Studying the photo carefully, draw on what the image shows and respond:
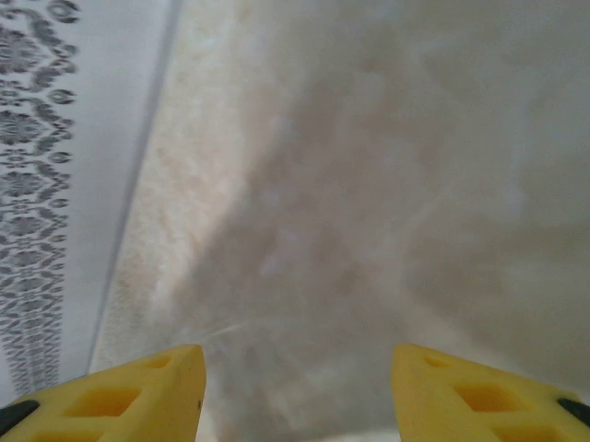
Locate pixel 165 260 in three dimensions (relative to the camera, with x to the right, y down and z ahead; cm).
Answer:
(-9.5, 2.6, 26.4)

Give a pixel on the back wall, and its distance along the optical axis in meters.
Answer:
[55,166], 0.284 meters

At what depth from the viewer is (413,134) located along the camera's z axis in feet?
0.337

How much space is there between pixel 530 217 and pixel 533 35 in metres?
0.040

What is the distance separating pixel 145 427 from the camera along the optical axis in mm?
61

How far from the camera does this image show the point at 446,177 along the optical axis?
0.098 metres

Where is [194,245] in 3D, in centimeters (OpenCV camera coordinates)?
(-6.2, 1.3, 22.4)

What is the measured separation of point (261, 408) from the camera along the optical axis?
0.644ft

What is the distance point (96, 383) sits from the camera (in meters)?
0.071

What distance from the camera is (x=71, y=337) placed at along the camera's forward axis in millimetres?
574

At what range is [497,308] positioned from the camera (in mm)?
94

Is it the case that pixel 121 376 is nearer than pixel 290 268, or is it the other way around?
pixel 121 376

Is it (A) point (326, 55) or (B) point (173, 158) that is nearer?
(A) point (326, 55)

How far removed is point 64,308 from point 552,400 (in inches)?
22.00

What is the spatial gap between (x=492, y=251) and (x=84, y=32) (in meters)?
0.243

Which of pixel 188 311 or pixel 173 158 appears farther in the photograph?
pixel 188 311

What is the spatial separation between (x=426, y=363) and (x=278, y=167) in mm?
96

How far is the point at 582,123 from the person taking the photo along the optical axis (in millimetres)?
74
